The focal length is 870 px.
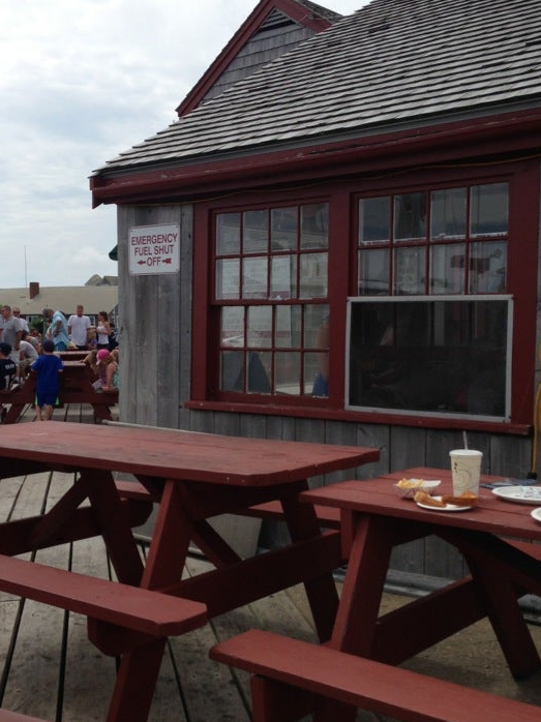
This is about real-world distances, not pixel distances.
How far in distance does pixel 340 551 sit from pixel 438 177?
2380 millimetres

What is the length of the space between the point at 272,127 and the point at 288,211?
0.67 meters

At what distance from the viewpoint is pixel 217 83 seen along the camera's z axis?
15838mm

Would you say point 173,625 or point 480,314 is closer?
point 173,625

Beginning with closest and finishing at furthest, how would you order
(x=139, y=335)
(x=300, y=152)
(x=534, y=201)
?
(x=534, y=201) → (x=300, y=152) → (x=139, y=335)

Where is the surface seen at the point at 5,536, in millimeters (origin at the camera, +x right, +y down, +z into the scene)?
(-1322, 875, 4293)

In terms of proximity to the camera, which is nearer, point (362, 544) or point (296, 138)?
point (362, 544)

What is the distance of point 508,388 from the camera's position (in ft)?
16.4

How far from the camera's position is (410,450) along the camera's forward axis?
537 centimetres

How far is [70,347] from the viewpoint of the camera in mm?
20235

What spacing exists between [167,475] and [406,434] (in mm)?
2371

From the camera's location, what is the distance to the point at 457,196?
5.19 m

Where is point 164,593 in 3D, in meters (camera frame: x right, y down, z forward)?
(-0.38, 0.84, 3.14)

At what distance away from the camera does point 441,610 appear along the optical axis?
3.44 metres

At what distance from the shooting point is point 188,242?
645 cm

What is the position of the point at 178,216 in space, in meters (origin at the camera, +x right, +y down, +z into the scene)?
(-0.69, -1.09, 6.51)

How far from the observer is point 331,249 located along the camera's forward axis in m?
5.71

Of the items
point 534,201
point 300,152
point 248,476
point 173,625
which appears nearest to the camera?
point 173,625

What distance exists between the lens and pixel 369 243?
559 centimetres

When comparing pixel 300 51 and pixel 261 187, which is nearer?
pixel 261 187

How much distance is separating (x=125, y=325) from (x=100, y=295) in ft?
188

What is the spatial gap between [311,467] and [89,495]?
1386mm

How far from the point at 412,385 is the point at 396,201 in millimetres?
1153
